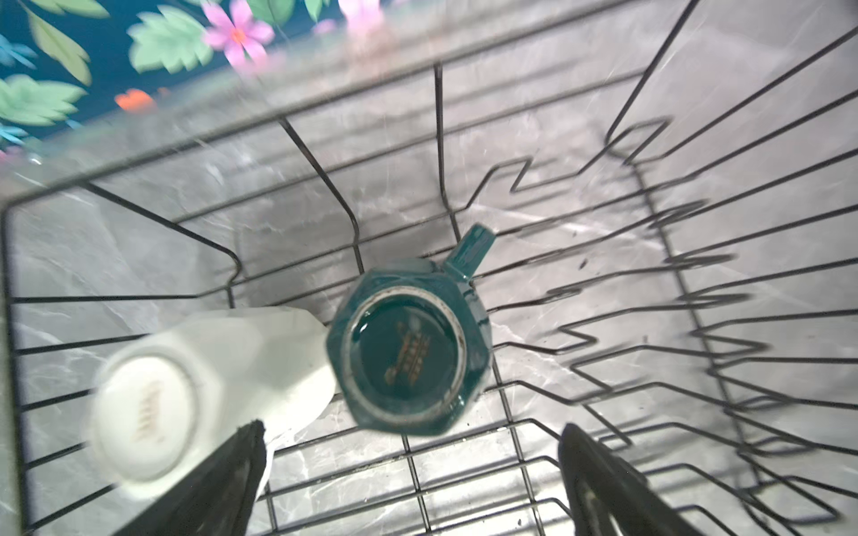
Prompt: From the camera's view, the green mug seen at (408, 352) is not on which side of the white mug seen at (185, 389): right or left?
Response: Left

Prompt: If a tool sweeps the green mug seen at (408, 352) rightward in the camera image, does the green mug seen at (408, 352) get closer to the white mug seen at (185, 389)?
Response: No

